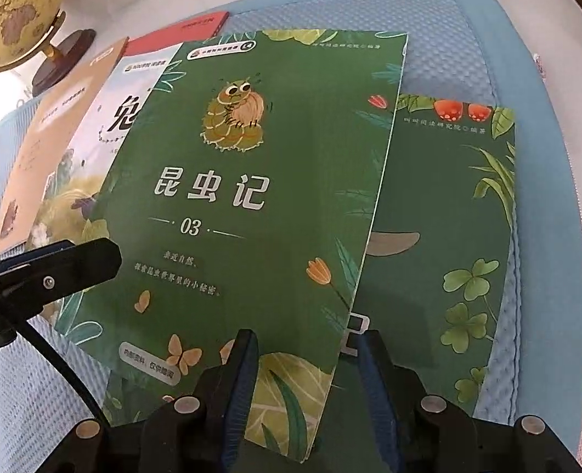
**Point <299, 89> — depth? No need to be exact. Don't use digits.**
one hundred seventy-two millimetres

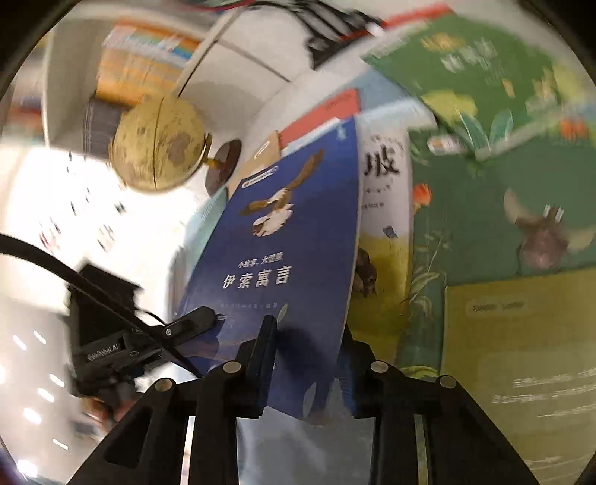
**Point <332, 374> — depth? No need to be exact. Don't use digits.**
ninety-one millimetres

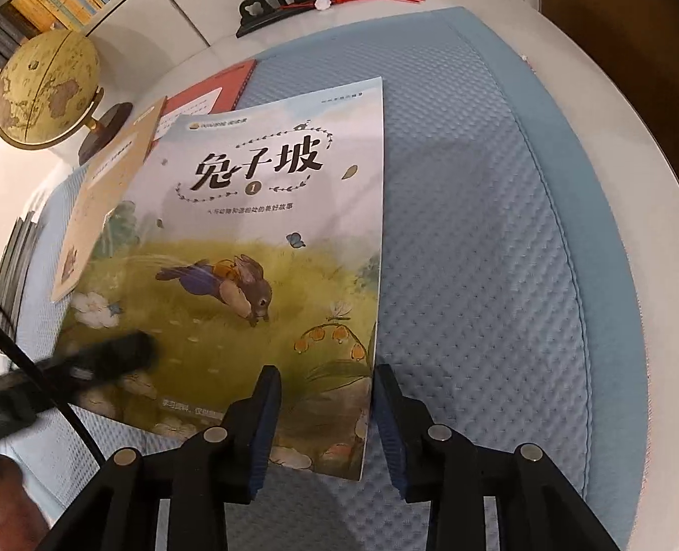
**Point <162, 447> — depth? No need to be exact. Don't use digits.**
one hundred thirty millimetres

